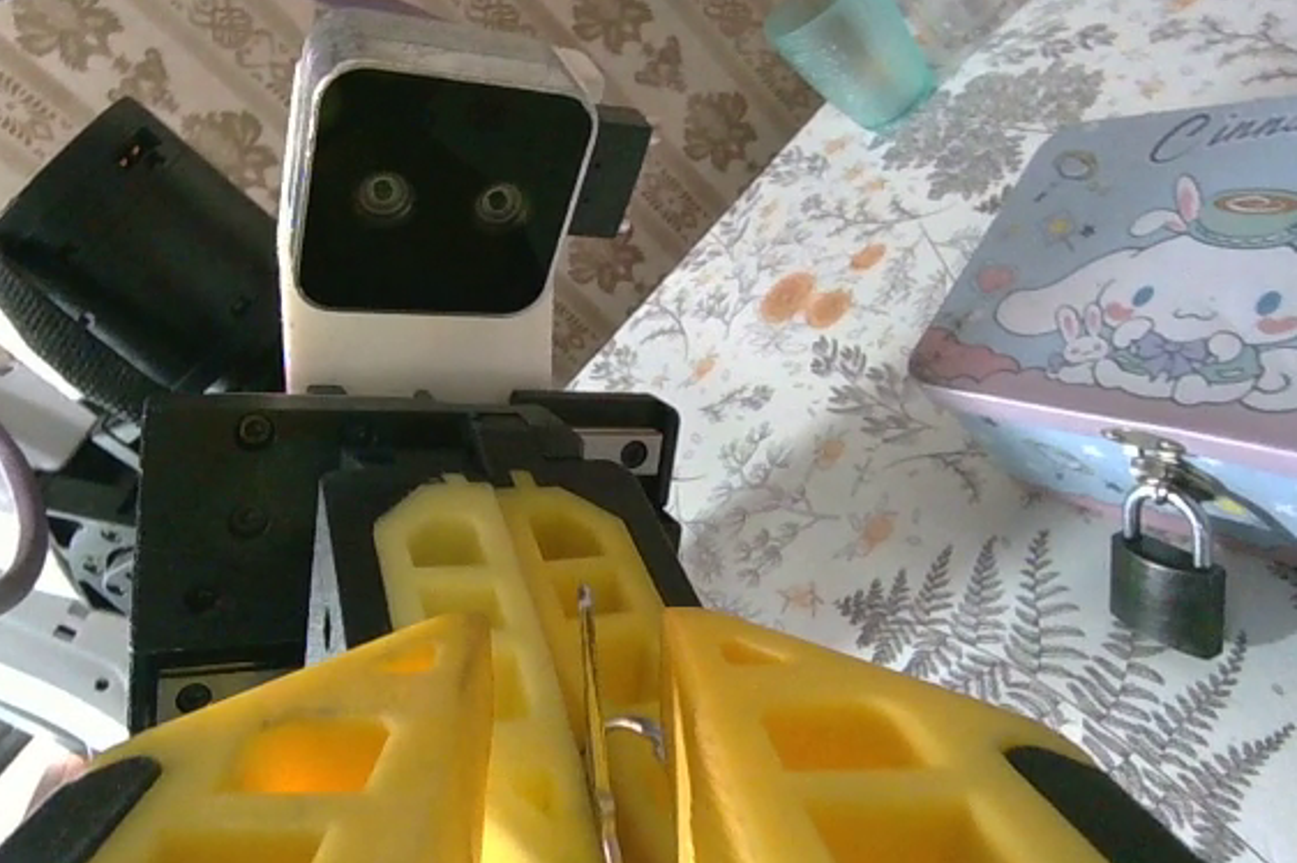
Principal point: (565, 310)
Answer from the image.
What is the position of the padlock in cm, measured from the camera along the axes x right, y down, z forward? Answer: (18.0, 8.3, 26.6)
